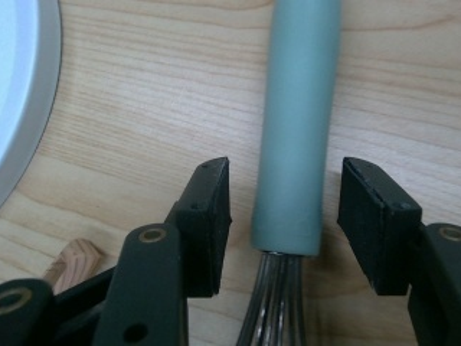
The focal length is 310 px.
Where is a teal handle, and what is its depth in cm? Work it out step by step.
Location: (304, 35)
Opposite edges: (264, 122), (327, 128)
Span in pixels = sqrt((327 - 264)^2 + (128 - 122)^2) = 63 px
True span ≈ 2.1 cm
Depth = focal length * true span / span in pixels = 310 * 2.1 / 63 = 10.3 cm
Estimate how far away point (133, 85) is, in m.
0.135
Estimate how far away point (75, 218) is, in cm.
13.0
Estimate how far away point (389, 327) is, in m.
0.108
